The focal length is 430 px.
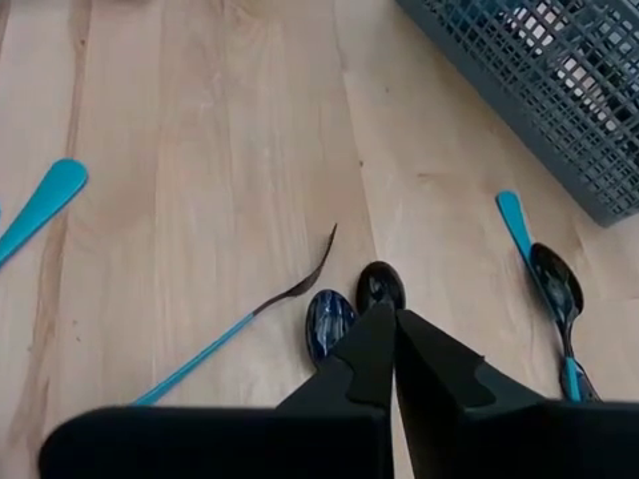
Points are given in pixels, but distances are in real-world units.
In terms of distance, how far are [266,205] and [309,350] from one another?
102 mm

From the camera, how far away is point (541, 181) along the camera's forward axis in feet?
1.193

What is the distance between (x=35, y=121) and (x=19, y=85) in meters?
0.029

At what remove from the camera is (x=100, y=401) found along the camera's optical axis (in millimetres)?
222

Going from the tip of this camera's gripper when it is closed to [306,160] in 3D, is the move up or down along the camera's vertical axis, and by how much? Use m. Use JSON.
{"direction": "up", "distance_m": 0.077}

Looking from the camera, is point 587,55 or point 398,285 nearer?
point 398,285

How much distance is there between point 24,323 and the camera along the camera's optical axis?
9.03 inches

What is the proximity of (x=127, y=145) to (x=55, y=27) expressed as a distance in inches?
4.23

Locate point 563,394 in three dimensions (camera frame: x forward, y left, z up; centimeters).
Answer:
(28.3, -16.9, -10.8)

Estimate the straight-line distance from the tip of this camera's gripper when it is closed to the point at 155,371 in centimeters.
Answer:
17.2

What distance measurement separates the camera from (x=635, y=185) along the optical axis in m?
0.319

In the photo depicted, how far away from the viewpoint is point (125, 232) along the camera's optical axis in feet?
0.859

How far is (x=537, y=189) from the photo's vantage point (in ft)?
1.176

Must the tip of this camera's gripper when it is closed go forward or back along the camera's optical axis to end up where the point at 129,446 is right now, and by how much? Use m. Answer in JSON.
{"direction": "back", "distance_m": 0.071}

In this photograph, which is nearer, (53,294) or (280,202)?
(53,294)

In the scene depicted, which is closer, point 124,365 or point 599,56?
point 124,365

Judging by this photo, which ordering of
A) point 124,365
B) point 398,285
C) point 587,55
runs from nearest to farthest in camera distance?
point 124,365 < point 398,285 < point 587,55

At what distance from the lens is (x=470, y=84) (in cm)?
39.4

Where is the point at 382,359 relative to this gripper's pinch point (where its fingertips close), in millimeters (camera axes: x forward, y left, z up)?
(-37, 9, -1)

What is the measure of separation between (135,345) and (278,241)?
102mm

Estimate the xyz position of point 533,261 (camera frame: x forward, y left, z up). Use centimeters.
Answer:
(31.7, -16.4, -1.7)

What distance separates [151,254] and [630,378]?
1.134 ft

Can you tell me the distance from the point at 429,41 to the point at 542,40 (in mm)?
112

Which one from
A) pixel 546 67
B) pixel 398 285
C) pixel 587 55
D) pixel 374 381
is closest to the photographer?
pixel 374 381

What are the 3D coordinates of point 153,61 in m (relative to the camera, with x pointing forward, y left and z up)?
(0.319, 0.118, 0.128)

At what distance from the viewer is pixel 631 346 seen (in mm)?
314

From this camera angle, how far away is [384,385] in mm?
63
